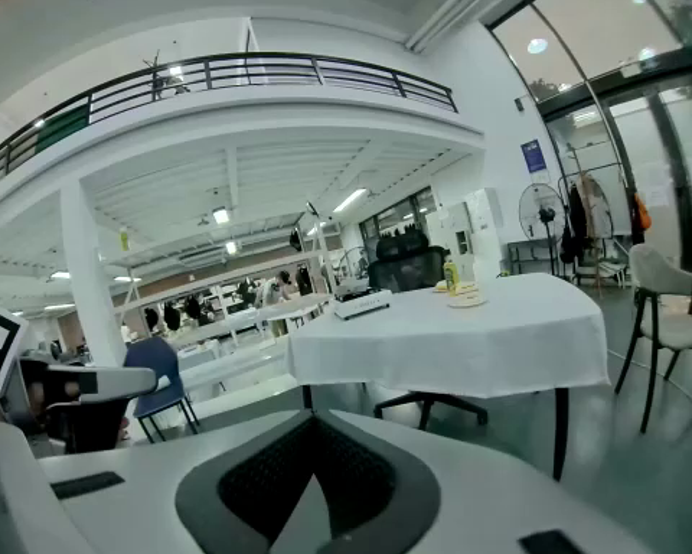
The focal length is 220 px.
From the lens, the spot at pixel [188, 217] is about 131.0 in away.
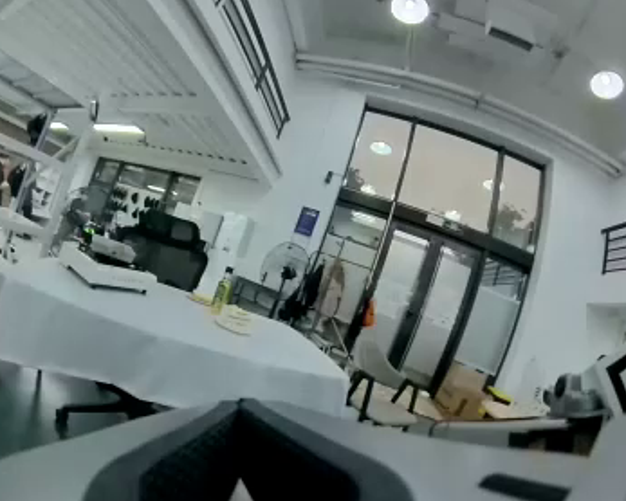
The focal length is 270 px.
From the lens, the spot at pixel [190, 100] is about 110.7 in away.
